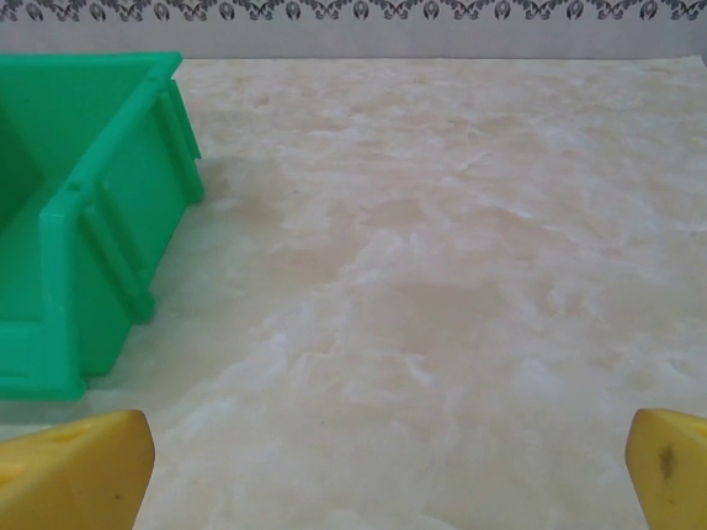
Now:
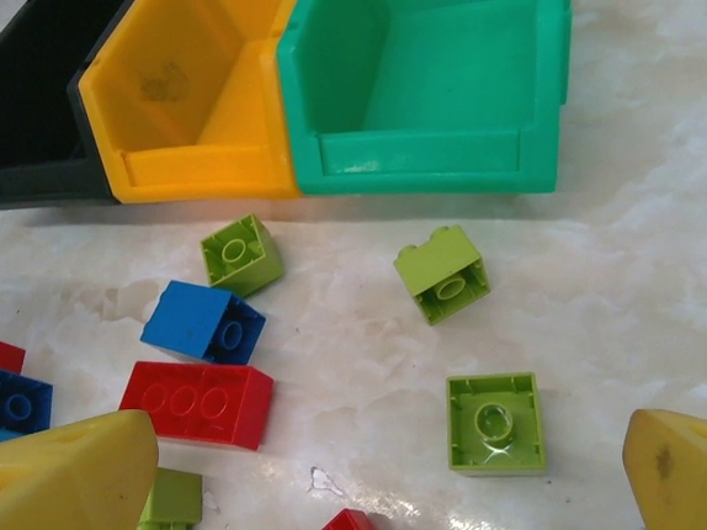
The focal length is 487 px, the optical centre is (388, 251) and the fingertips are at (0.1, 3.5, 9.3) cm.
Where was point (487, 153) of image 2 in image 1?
out of view
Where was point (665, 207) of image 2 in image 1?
[225, 411]
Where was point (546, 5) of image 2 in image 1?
[60, 201]
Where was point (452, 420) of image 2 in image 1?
out of view
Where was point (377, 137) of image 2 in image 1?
out of view
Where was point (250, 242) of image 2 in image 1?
out of view
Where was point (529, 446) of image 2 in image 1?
out of view
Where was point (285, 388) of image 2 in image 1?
out of view
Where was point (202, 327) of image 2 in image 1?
out of view
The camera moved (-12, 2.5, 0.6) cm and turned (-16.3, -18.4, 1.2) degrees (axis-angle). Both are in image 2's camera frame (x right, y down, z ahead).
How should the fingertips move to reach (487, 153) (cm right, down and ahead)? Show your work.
Same point in image 1: out of view, so can't triangulate
Estimated depth ≈ 20.5 cm
Right of the camera = (x - centre x) * depth / focal length = (487 - 388) * 20.5 / 487 = 4.2 cm
Down from the camera = (y - centre y) * depth / focal length = (153 - 251) * 20.5 / 487 = -4.1 cm
Offset = (right, down, depth) - fingertips = (4.2, -4.1, 20.5) - (0.1, 3.5, 9.3) = (4.1, -7.6, 11.2) cm
Between the fingers? no
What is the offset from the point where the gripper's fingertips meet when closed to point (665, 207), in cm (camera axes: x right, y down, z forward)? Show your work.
Same point in image 1: (225, 411)
Lens distortion: small
Without the rotation = (225, 411) rotated by (16.3, 18.4, -1.2) degrees = (393, 263)
Shift in x = 393 - 665 = -272 px
Pixels from centre = 393 - 388 = 5 px
Depth = (focal length * move right - pixels from centre * move ahead) / shift = (487 * (-12) - 5 * 0.6) / (-272) = (-5844 - 3) / (-272) = -5847 / (-272) = 21.5 cm
Right of the camera ≈ 12.4 cm
Down from the camera ≈ -2.0 cm
Offset = (right, down, depth) - fingertips = (12.4, -2.0, 21.5) - (0.1, 3.5, 9.3) = (12.3, -5.5, 12.2) cm
Between the fingers? no
